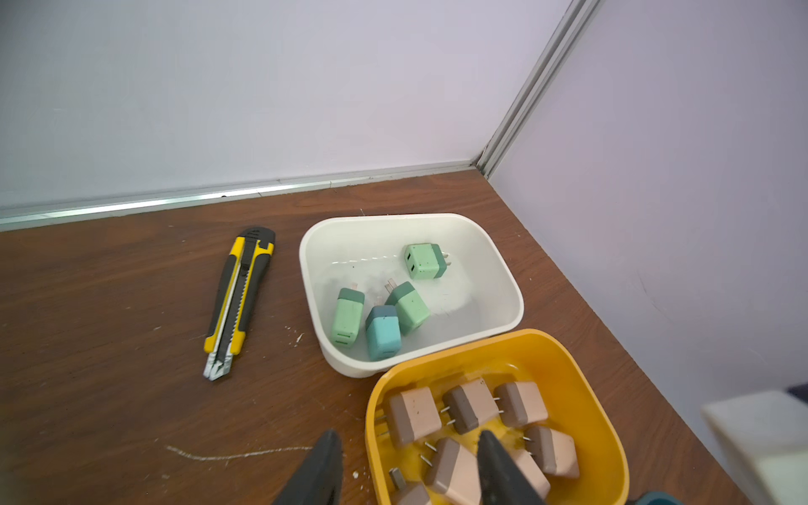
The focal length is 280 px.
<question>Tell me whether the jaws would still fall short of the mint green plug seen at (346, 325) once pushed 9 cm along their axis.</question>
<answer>yes</answer>
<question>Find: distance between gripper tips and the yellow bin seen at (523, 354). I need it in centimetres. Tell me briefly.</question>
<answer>Estimated at 29.2 cm.</answer>
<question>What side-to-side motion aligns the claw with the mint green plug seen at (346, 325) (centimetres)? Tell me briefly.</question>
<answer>5.7 cm to the left, more or less.</answer>
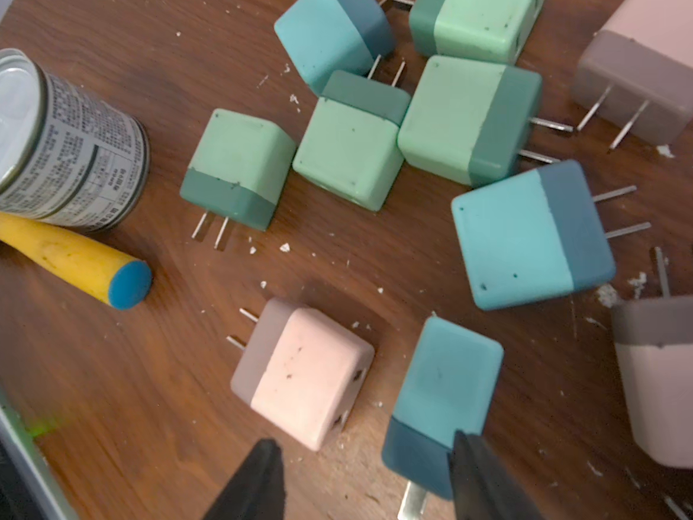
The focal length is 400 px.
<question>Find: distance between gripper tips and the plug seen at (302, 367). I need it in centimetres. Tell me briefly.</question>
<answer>Estimated at 6.7 cm.</answer>
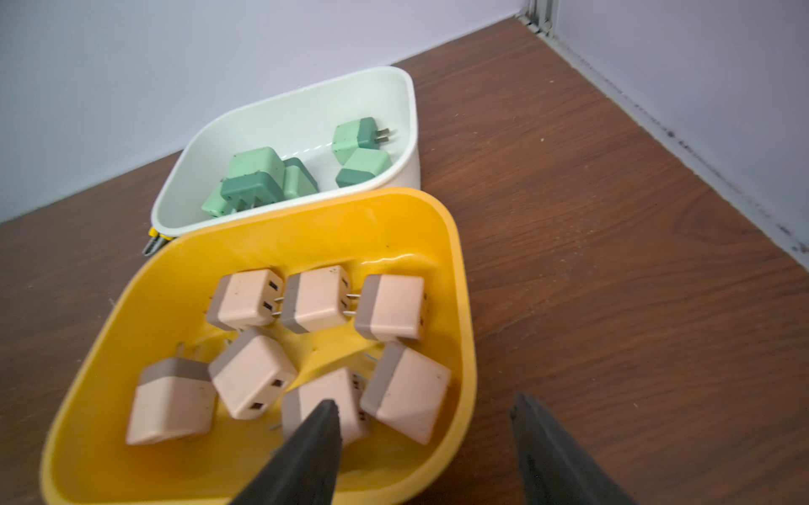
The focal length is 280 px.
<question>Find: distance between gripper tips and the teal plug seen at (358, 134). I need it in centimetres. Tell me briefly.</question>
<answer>Estimated at 28.2 cm.</answer>
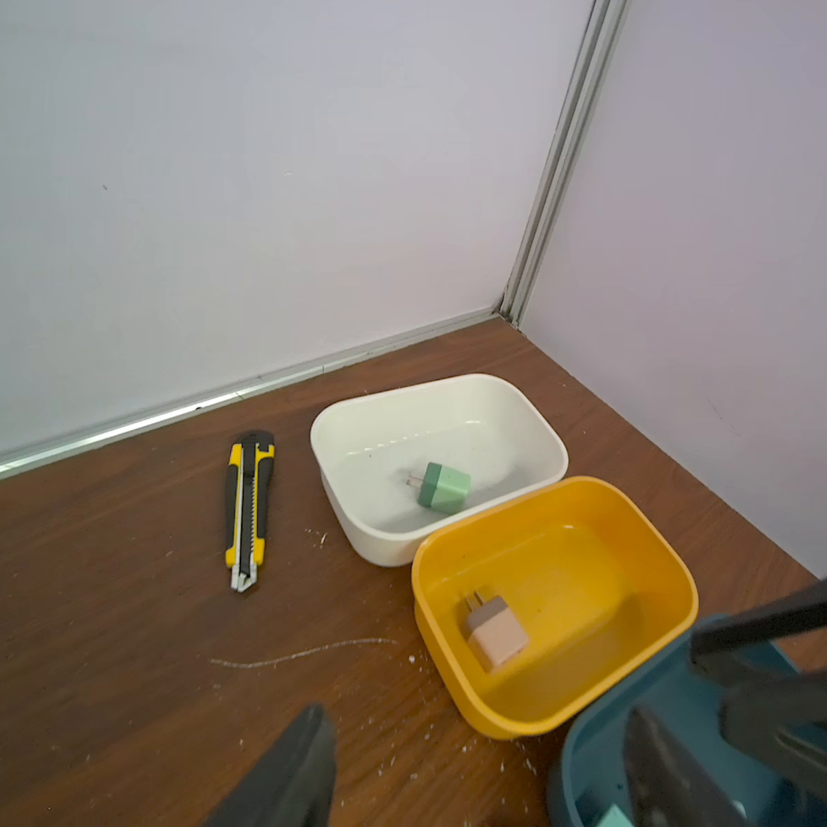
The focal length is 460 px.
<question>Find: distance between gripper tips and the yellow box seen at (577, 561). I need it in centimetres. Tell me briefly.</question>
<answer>Estimated at 40.7 cm.</answer>
